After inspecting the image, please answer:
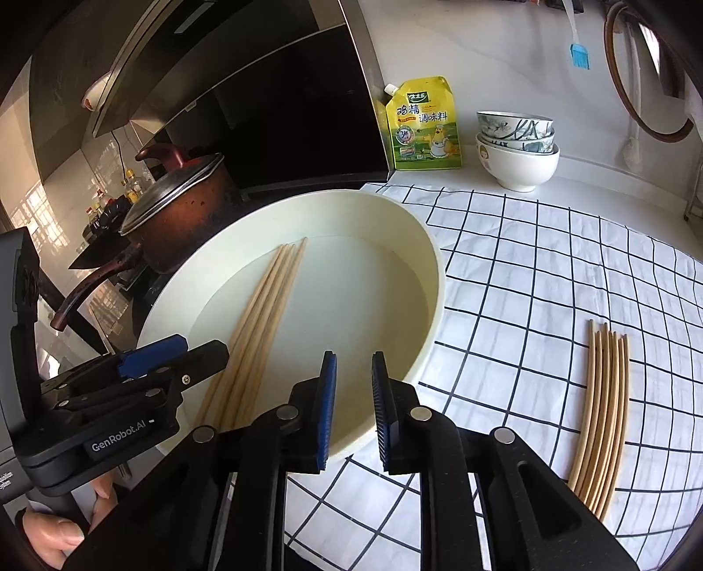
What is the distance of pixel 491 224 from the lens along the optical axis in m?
0.296

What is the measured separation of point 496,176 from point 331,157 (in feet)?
0.986

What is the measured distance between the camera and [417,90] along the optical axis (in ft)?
1.187

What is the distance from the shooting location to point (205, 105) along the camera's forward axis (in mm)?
441

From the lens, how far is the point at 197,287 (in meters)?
0.293

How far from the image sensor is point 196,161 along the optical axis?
0.977 feet

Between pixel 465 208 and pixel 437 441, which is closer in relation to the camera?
pixel 437 441

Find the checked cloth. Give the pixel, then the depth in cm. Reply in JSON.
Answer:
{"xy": [549, 273], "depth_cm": 22.9}

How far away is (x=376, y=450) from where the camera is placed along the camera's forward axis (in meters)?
0.175

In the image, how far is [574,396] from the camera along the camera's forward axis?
149mm

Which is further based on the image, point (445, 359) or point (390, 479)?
point (445, 359)

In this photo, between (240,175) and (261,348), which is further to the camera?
(240,175)

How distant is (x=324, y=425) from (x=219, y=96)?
656 mm

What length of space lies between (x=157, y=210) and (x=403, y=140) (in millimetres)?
412

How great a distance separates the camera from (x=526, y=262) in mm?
248

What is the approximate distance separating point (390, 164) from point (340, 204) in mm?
237

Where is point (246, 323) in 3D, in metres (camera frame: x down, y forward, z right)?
(0.023, 0.256, -0.106)

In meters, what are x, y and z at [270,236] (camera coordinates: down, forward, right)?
(-0.081, 0.324, -0.104)
